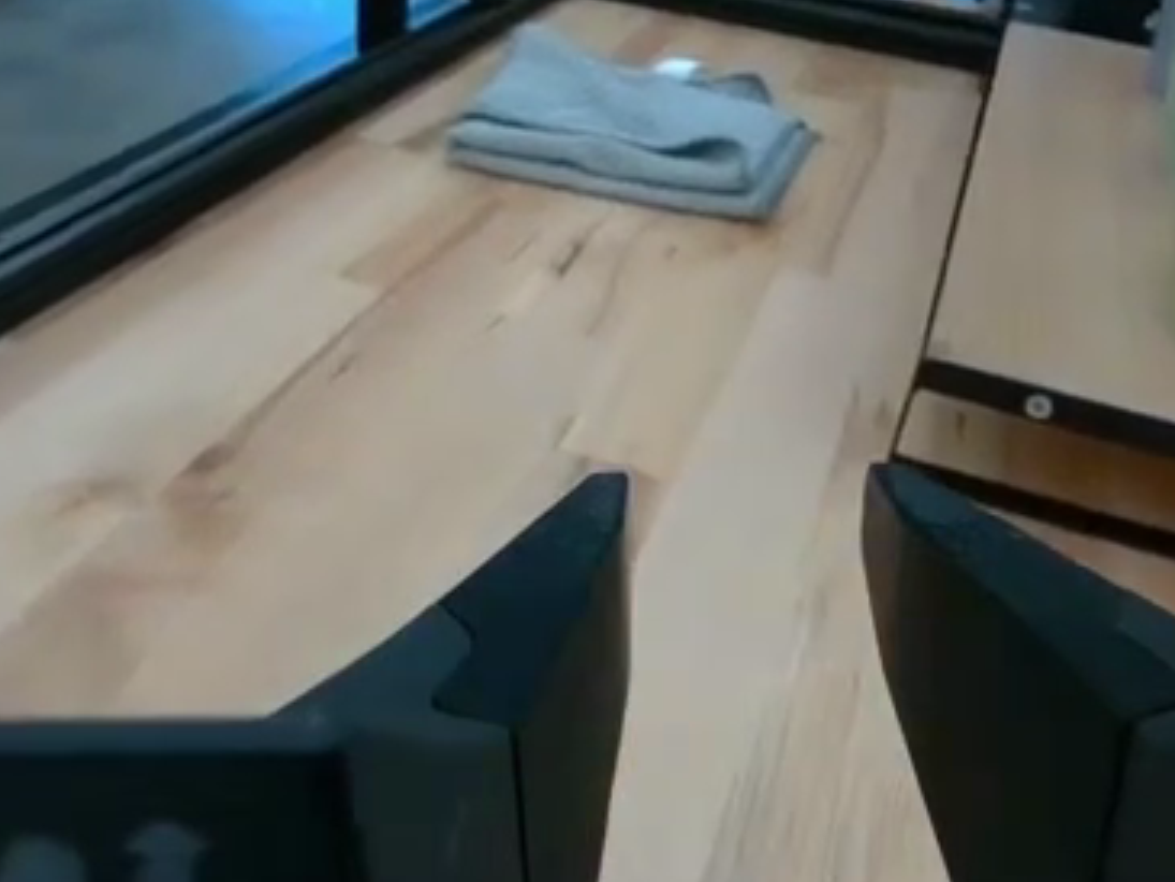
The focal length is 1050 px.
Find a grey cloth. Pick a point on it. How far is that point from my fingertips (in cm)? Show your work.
Where the fingertips would meet: pixel (744, 515), depth ~ 11.0 cm
Grey cloth: pixel (590, 127), depth ~ 49.6 cm
Ahead = object depth - fingertip depth = 49.6 - 11.0 = 38.6 cm
Right of the fingertips ~ -3.7 cm
Down from the fingertips ~ -11.7 cm
Distance = sqrt(ahead**2 + right**2 + down**2) = sqrt(38.6**2 + (-3.7)**2 + (-11.7)**2) = 40.5 cm
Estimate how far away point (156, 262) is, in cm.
39.4
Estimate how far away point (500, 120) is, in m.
0.495
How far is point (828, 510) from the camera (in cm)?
31.5
